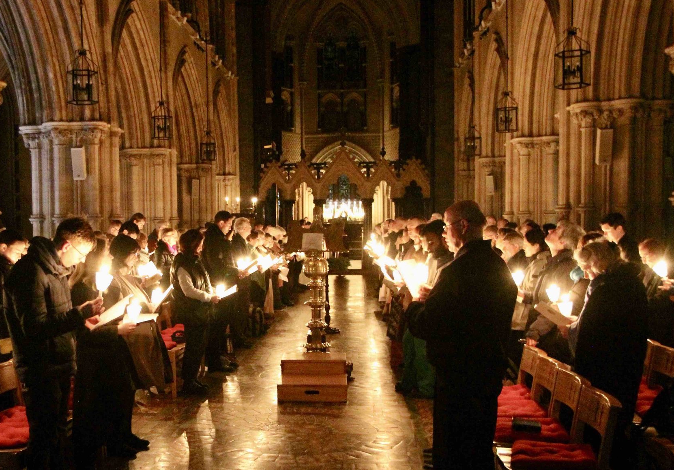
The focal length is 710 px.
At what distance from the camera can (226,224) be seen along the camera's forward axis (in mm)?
9637

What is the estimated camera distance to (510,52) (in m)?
15.6

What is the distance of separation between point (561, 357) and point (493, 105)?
1422cm

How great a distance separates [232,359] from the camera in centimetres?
906

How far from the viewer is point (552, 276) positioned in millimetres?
6167

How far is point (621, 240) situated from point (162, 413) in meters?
4.33

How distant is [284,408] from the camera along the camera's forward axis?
268 inches

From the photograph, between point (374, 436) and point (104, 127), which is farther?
point (104, 127)

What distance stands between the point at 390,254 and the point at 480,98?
9.54 meters

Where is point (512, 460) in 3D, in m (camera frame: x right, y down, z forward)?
(0.91, 1.17, 3.67)

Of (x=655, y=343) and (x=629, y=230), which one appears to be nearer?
(x=655, y=343)

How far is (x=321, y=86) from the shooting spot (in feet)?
128

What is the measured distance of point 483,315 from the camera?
3614 mm

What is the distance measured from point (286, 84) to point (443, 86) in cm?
1372

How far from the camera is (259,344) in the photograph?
1022cm

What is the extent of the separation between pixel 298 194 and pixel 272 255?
17.5 meters

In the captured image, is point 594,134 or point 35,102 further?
point 35,102

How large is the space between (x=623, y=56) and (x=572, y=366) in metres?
7.51

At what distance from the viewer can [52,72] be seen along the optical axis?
41.8 feet

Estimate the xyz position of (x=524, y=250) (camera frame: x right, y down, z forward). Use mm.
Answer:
(1973, 166, 7461)

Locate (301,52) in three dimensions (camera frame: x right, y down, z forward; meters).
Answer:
(-1.88, -9.81, 38.00)

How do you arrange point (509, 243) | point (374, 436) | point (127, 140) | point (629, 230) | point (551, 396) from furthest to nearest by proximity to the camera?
point (127, 140)
point (629, 230)
point (509, 243)
point (374, 436)
point (551, 396)

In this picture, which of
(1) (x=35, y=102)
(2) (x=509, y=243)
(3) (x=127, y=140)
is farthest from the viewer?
(3) (x=127, y=140)
